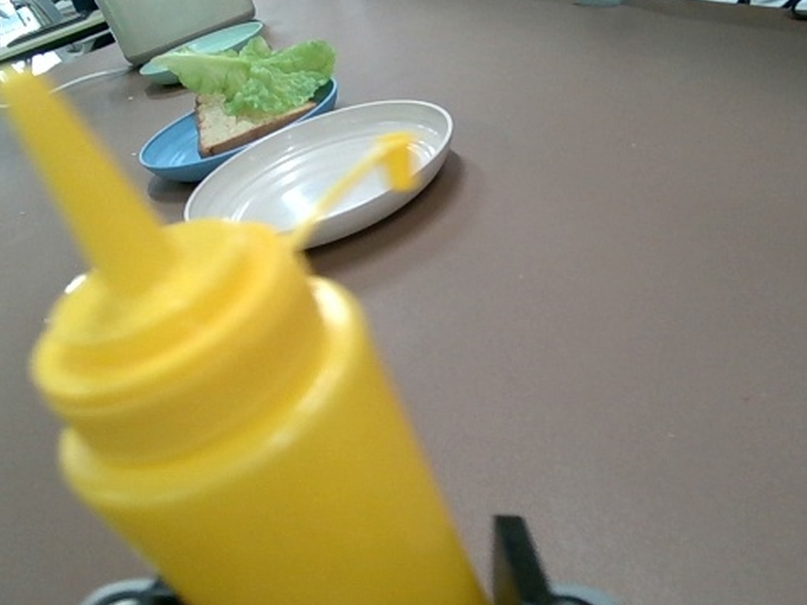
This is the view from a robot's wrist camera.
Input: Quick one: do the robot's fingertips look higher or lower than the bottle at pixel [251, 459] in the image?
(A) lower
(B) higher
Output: (A) lower
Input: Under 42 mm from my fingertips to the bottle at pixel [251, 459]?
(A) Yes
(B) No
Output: (B) No
